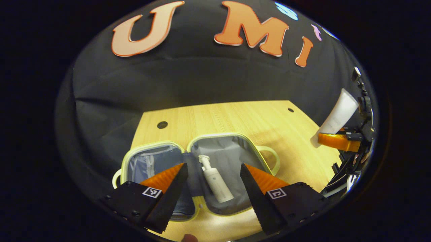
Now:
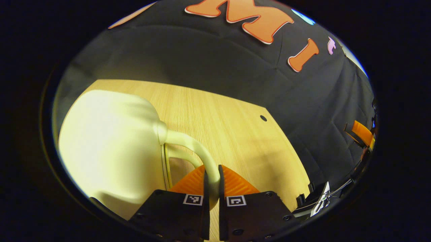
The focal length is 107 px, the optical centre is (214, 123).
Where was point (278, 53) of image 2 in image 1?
[287, 59]
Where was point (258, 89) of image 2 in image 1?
[281, 89]
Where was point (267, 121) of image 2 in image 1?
[294, 112]
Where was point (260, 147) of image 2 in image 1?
[296, 134]
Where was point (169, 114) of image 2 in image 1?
[228, 125]
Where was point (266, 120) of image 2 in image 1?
[293, 111]
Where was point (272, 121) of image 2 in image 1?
[297, 110]
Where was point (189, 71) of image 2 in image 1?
[231, 89]
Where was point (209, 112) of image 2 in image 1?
[253, 116]
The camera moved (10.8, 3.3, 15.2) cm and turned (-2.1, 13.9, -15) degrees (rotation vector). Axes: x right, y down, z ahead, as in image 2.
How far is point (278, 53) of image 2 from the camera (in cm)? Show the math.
In image 1: (287, 59)
Lens distortion: too large to triangulate
Depth by eye ≈ 32.6 cm
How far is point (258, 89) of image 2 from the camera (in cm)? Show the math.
In image 1: (281, 89)
Lens distortion: too large to triangulate
Depth by eye ≈ 52.0 cm
